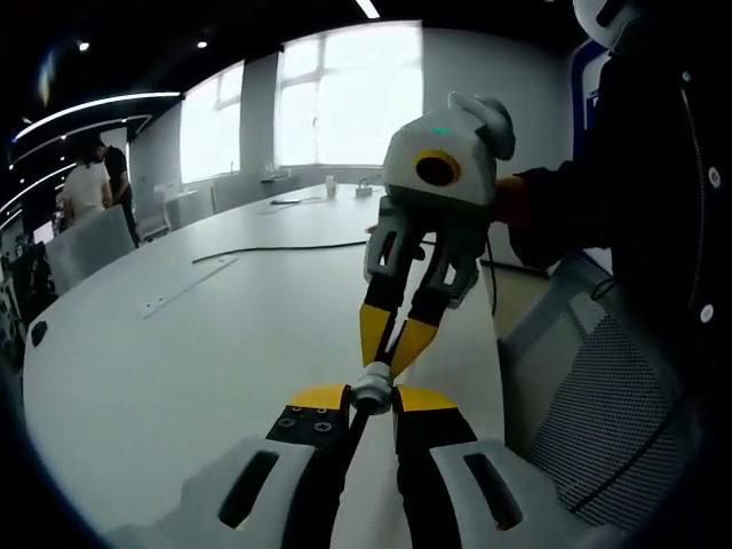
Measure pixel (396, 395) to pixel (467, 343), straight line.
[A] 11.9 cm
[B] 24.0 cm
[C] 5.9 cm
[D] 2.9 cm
B
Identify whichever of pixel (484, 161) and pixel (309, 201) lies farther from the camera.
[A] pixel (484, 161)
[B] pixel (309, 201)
B
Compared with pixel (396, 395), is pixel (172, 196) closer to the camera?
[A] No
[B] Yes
A
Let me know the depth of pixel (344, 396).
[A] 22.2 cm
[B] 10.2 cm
B
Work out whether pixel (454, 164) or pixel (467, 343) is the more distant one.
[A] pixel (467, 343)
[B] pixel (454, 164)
A
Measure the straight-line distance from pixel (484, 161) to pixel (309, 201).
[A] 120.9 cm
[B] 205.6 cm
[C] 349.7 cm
A
